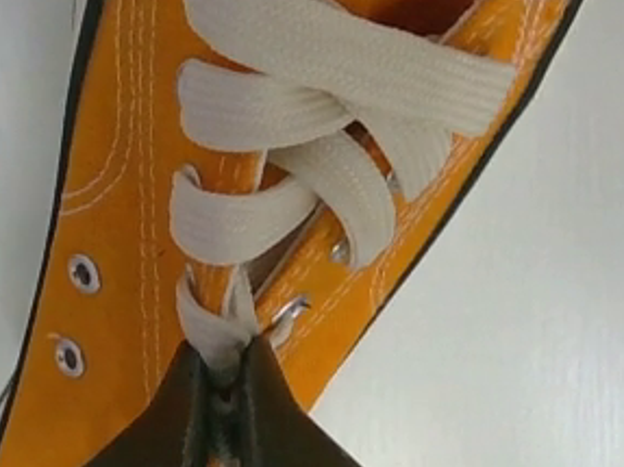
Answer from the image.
Question: Tell me the distance from the viewpoint to the point at (x=148, y=64). (Unit: centimeters) Digits only.
Answer: 12.8

Question: Tell me the distance from the viewpoint to the point at (x=468, y=292). (Unit: centimeters) Digits only.
Answer: 32.2

Question: Tell me the distance from the viewpoint to the point at (x=609, y=463). (Unit: centimeters) Digits only.
Answer: 38.7

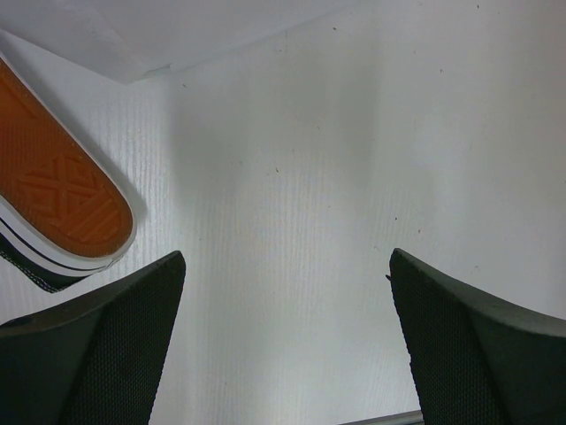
Question: Tell me the distance from the viewpoint to the point at (x=396, y=88). (Unit: centimeters) Digits only.
Answer: 27.5

Question: Tell me the distance from the viewpoint to the point at (x=78, y=394). (Unit: centimeters) Digits only.
Answer: 7.6

Question: Tell me the distance from the viewpoint to the point at (x=149, y=54). (Unit: centimeters) Digits only.
Answer: 22.6

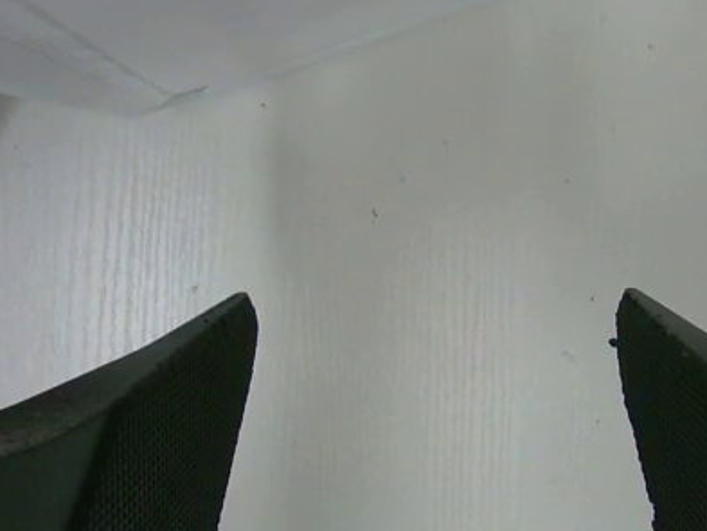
Question: Tell me the distance from the viewpoint to the point at (x=475, y=326). (Unit: centimeters) Digits only.
Answer: 33.6

Question: Tell me the distance from the viewpoint to the point at (x=704, y=515). (Unit: centimeters) Digits only.
Answer: 9.6

Question: Tell me the distance from the viewpoint to the point at (x=146, y=116). (Unit: centimeters) Digits only.
Answer: 30.4

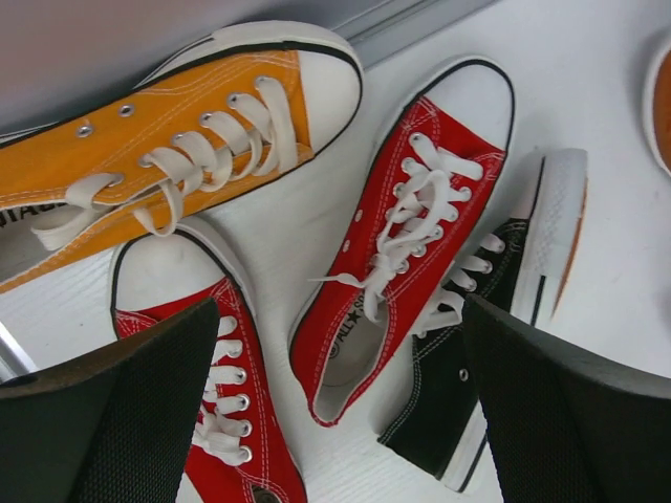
Question: Tell me the distance from the viewpoint to the point at (x=287, y=214). (Unit: centimeters) Digits only.
Answer: 28.8

Question: Tell me the distance from the viewpoint to the point at (x=580, y=262). (Unit: centimeters) Digits only.
Answer: 33.8

Question: Tell me the distance from the viewpoint to the point at (x=580, y=445). (Unit: centimeters) Digits only.
Answer: 7.3

